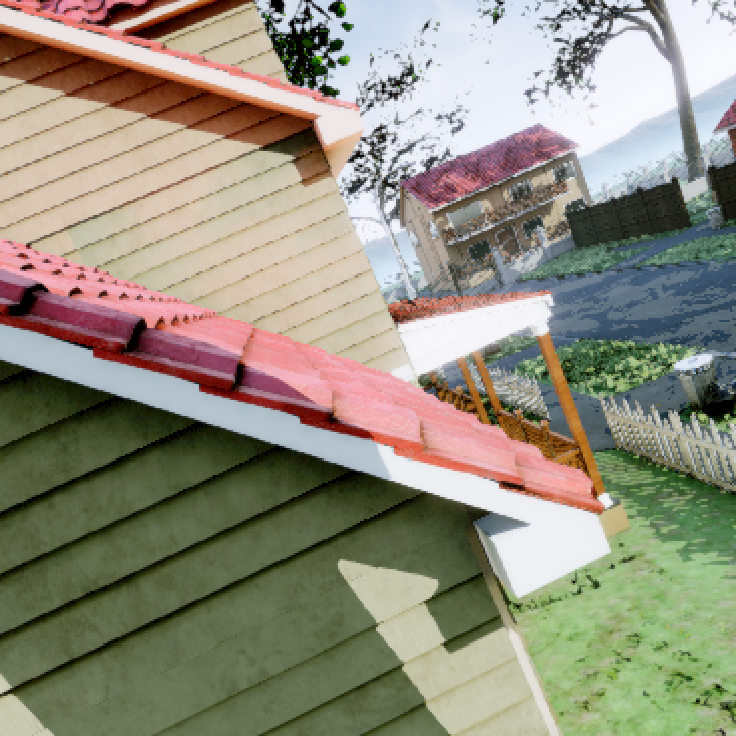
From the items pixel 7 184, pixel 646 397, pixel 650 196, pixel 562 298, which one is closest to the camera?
pixel 7 184

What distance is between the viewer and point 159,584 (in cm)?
289

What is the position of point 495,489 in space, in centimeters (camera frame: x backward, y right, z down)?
(-279, 56, 54)

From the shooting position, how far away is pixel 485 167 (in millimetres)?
54692

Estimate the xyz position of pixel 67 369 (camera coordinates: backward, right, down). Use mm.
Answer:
(-2470, -1147, 12)

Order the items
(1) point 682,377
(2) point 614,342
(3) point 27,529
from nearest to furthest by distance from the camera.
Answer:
1. (3) point 27,529
2. (1) point 682,377
3. (2) point 614,342

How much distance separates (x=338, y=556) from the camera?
3018 millimetres

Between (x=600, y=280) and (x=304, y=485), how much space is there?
29.5m

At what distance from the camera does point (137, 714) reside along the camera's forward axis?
114 inches

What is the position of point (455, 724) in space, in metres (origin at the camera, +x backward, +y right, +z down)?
(-3.17, 0.45, 1.83)

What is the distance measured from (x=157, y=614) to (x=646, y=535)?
7397 millimetres

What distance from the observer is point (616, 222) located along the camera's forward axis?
3855 centimetres

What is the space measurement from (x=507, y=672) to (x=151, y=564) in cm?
186

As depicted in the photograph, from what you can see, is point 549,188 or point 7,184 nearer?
point 7,184

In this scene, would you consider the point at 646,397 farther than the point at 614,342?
No

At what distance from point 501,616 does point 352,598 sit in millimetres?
782

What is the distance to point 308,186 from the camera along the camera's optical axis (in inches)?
304

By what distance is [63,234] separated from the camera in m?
7.35

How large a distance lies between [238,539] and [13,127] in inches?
248

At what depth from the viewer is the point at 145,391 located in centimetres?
252

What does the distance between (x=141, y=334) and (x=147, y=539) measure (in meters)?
0.94

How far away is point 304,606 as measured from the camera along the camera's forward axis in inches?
118

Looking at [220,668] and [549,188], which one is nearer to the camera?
[220,668]
